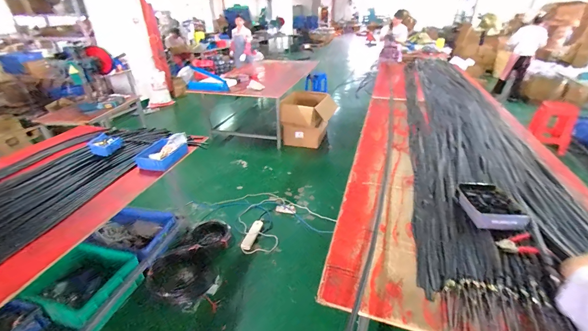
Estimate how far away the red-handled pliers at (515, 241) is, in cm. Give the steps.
Edges: (495, 242), (539, 251)
Actual size across the view ≈ 17.1 cm
Size in pixels = √((539 - 495)² + (251 - 242)²) = 45 px
Focal length ≈ 270 px
Depth = focal length × actual size / size in pixels = 270 × 17.1 / 45 = 102.6 cm
